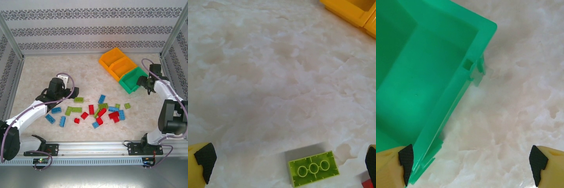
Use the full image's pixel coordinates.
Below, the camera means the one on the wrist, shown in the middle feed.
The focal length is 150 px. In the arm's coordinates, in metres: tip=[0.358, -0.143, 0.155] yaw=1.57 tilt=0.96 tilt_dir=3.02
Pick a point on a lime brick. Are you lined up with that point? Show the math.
Lime brick: pixel (313, 168)
Spot straight below the gripper: (272, 166)
Error right in the picture ≈ 0.054 m
Error up in the picture ≈ -0.002 m
Picture right, in the arm's axes = (cos(yaw), sin(yaw)) = (cos(1.57), sin(1.57)) = (0.001, 1.000)
Picture up, in the arm's axes = (-sin(yaw), cos(yaw)) = (-1.000, 0.001)
Move = error right × picture right + error up × picture up = 0.054 × (0.001, 1.000) + (-0.002) × (-1.000, 0.001) = (0.002, 0.054) m
Target = tip + move = (0.358, -0.143) + (0.002, 0.054) = (0.360, -0.089) m
Length of the move = √(0.002² + 0.054²) = 0.054 m
Lined up (within 0.02 m)? 0.054 ≥ 0.02, so no
